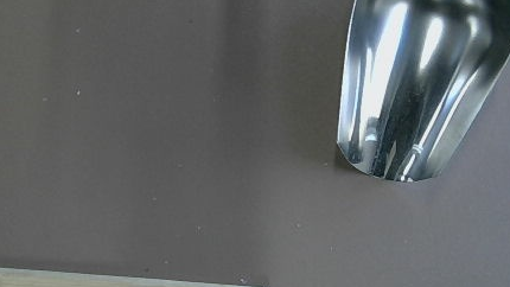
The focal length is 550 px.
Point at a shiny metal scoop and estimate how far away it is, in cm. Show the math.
Location: (434, 26)
Edge pixels: (351, 19), (507, 58)
Span in pixels = sqrt((507 - 351)^2 + (58 - 19)^2) = 161 px
Real span: about 9.3 cm
Depth = focal length * real span / span in pixels = 550 * 9.3 / 161 = 31.8 cm
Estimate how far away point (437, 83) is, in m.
0.332
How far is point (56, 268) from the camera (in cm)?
37.4
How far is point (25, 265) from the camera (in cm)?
37.6
